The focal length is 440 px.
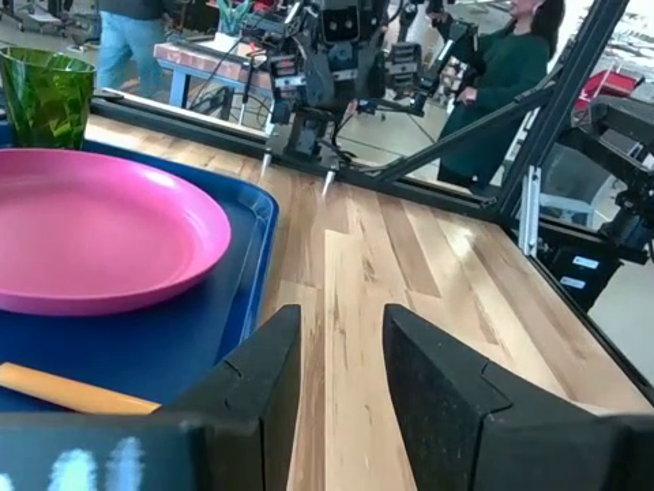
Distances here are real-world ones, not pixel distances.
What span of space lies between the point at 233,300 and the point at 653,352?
115.20 inches

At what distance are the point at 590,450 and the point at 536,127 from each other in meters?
0.775

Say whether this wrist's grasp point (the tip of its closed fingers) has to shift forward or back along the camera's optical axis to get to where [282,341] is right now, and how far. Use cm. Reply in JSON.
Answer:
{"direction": "back", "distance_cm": 2.7}

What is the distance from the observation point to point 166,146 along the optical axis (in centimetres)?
66.1

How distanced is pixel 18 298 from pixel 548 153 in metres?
0.747

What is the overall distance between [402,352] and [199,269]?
263 millimetres

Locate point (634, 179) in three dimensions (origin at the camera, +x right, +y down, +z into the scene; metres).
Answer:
(0.519, -0.112, 0.765)

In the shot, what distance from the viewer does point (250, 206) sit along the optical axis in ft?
1.787

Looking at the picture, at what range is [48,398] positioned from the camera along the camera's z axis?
0.231 m

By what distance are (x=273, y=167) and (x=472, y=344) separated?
43.0 centimetres

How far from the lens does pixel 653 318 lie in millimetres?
2925

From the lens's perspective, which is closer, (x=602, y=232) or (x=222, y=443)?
(x=222, y=443)

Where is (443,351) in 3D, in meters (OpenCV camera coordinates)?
(0.021, 0.019, 0.080)

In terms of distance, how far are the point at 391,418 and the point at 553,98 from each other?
602mm

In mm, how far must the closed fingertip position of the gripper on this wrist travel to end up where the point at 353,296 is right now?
330

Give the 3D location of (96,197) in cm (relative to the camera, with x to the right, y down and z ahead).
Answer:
(-23.0, -4.8, 42.8)

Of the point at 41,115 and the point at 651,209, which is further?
the point at 651,209

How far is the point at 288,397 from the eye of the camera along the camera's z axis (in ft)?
0.259

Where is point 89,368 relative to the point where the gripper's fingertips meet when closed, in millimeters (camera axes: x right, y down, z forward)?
(-153, 57, 156)

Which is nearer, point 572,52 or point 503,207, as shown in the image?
point 572,52

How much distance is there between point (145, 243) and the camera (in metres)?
0.390

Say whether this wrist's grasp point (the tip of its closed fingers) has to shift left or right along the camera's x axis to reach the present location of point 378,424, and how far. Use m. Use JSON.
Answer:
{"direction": "right", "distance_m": 0.029}

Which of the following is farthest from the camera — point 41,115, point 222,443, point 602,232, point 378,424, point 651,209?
point 602,232

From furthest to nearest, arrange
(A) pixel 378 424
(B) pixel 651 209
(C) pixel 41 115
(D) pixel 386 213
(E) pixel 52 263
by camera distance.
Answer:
(B) pixel 651 209
(D) pixel 386 213
(C) pixel 41 115
(E) pixel 52 263
(A) pixel 378 424

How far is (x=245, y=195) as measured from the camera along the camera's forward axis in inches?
21.53

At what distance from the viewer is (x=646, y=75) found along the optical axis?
372.7 centimetres

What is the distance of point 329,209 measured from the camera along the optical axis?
62.2 centimetres
